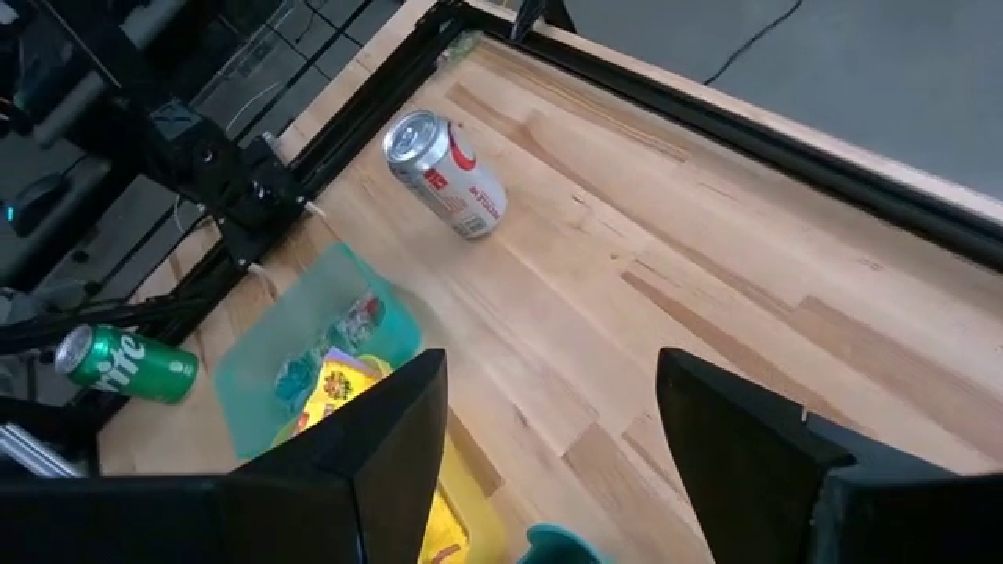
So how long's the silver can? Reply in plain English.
The maximum extent of the silver can is roughly 128 mm.
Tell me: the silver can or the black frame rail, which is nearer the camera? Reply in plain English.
Weighing the silver can against the black frame rail for camera distance, the nearer is the black frame rail.
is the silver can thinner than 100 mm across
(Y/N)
Y
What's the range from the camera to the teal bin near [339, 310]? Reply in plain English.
The camera is separated from the teal bin near [339, 310] by 528 mm.
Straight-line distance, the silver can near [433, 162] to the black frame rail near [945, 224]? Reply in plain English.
Between the silver can near [433, 162] and the black frame rail near [945, 224], the distance is 356 mm.
